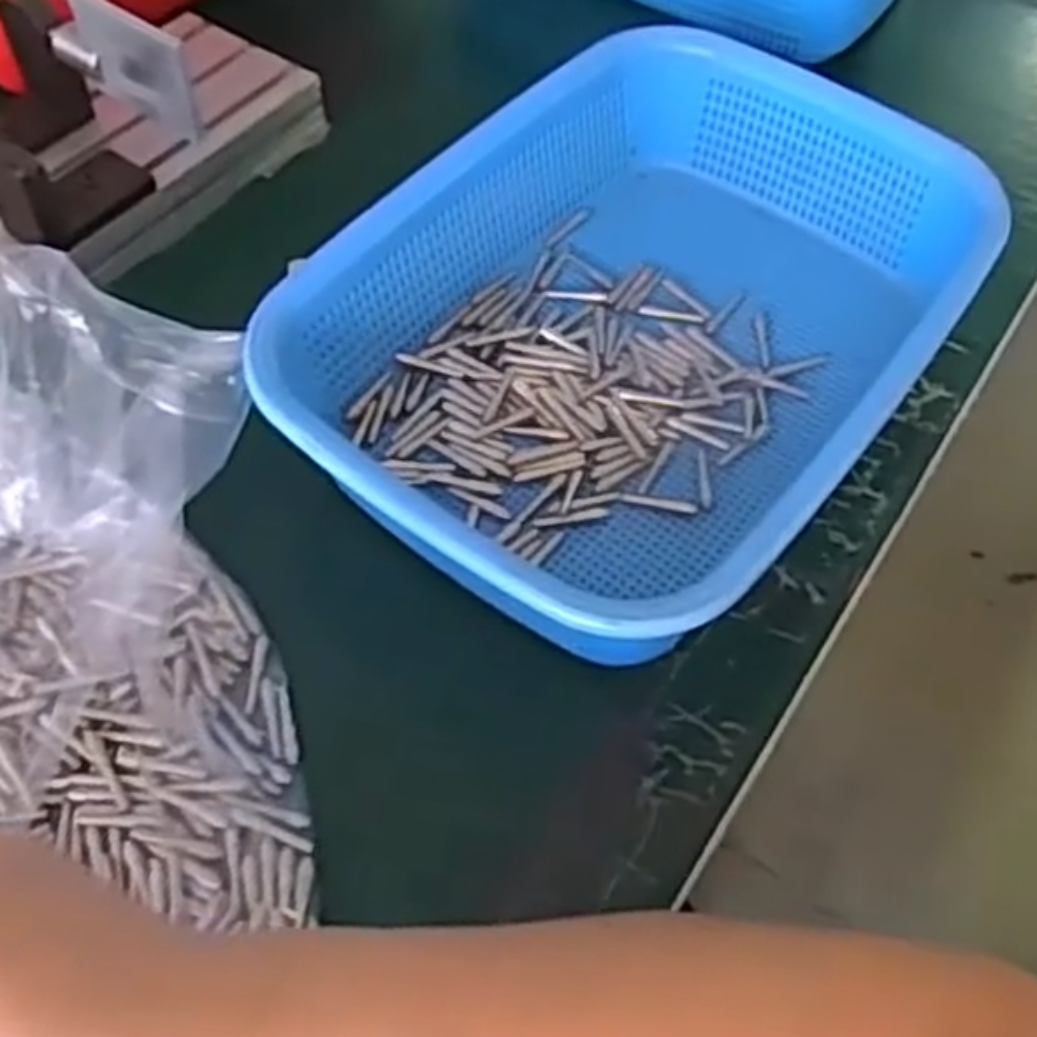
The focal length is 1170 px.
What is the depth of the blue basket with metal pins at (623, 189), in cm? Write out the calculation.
Endpoints: (816, 72), (424, 561)
True size ≈ 26.1 cm
Size in the image = √((816 - 424)² + (561 - 72)²) = 627 px
Depth = focal length · true size / size in the image = 1170 · 26.1 / 627 = 48.7 cm
